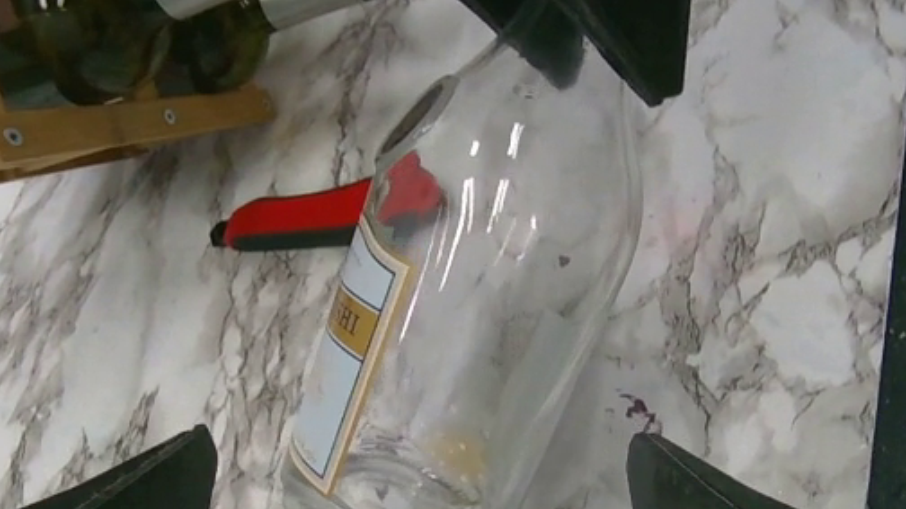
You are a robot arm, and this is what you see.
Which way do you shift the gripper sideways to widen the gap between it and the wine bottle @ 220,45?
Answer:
right
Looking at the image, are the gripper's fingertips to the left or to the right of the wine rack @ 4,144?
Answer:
right
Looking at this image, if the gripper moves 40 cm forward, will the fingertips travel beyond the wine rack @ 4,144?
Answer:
yes
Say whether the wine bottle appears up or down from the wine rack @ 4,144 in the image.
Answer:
up
